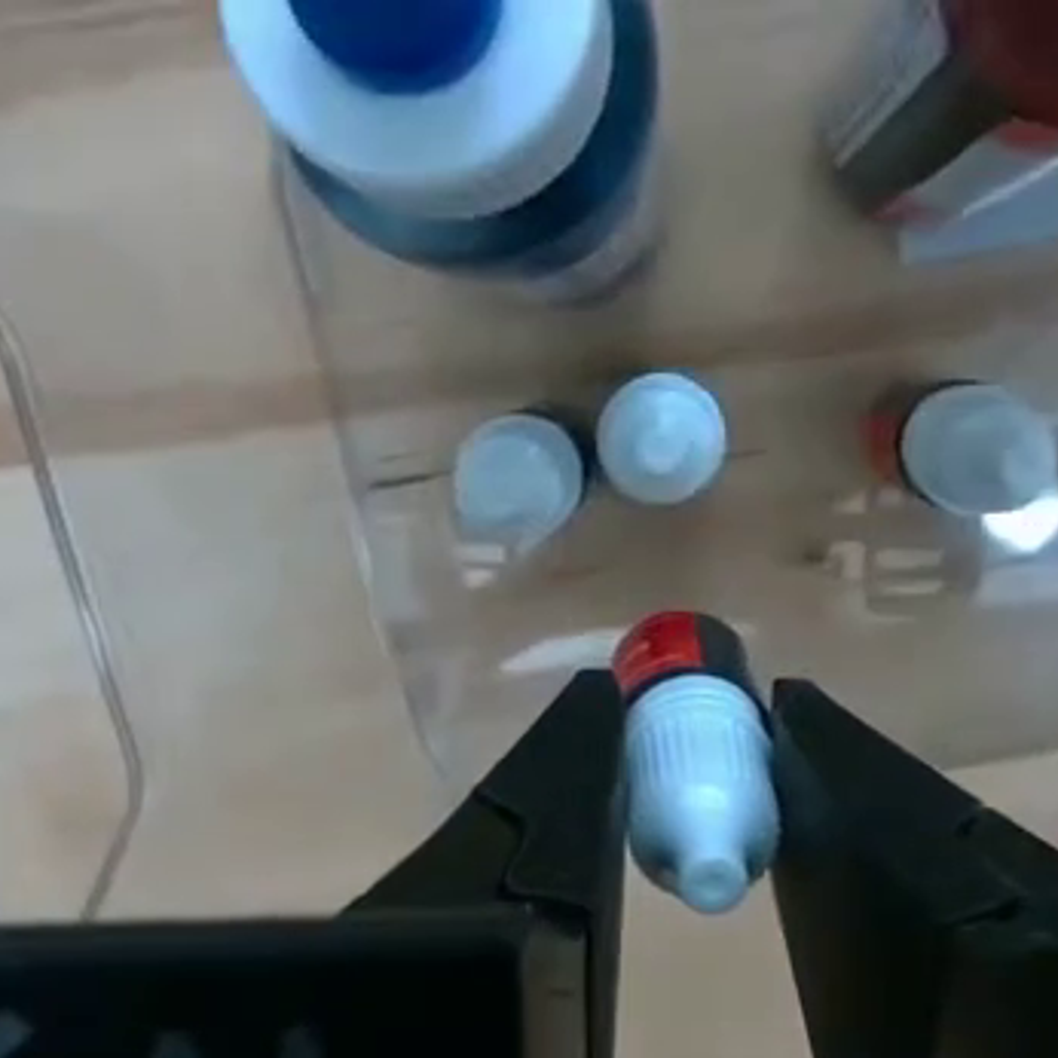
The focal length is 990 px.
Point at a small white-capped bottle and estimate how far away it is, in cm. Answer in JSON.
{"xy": [521, 472], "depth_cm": 12.9}
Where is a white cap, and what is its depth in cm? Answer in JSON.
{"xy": [665, 432], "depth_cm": 12.7}
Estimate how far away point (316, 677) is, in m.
0.18
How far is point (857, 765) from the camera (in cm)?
8.3
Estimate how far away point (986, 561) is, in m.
0.17
